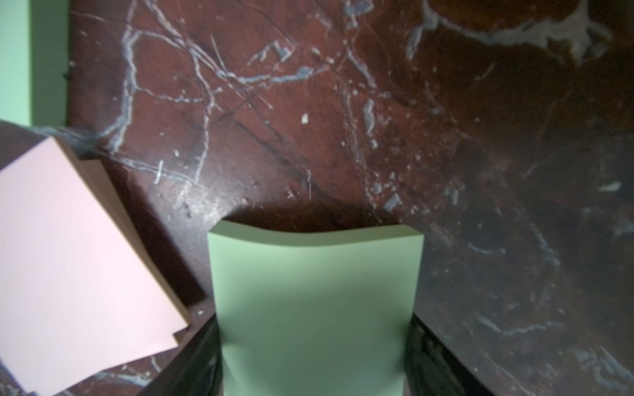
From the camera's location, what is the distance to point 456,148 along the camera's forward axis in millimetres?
82

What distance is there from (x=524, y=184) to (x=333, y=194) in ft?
0.237

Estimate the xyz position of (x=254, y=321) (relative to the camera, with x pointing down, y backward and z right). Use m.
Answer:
(0.042, -0.079, -0.020)

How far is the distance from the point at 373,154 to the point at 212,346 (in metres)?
0.088

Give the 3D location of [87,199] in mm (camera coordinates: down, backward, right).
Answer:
(2, -77, -78)

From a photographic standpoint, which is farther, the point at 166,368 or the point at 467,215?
the point at 467,215

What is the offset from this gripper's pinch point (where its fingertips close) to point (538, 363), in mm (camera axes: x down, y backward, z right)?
(21, -6, 102)

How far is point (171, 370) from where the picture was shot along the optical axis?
0.065 metres

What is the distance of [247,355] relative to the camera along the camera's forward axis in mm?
82

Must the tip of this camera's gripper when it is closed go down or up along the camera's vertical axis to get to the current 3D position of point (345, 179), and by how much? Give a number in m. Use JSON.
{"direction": "up", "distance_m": 0.056}

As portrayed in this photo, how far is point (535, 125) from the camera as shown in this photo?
0.261 feet

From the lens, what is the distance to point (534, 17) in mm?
73

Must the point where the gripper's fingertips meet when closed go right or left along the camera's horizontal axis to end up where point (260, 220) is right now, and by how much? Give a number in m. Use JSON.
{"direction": "left", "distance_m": 0.021}

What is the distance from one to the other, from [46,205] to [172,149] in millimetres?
46

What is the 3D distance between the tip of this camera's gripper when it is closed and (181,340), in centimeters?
6.0

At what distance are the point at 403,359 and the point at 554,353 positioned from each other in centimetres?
7.4

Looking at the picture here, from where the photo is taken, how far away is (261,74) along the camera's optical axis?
78mm

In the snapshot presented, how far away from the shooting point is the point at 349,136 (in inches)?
3.21

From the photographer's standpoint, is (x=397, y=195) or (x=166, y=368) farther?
(x=397, y=195)

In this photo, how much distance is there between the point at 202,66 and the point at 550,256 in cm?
15.0

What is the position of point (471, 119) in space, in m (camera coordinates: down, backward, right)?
(-0.025, -0.080, 0.057)

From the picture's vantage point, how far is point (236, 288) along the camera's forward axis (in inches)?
3.06

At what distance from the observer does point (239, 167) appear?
8.5cm

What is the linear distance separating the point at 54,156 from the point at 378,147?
0.111 metres
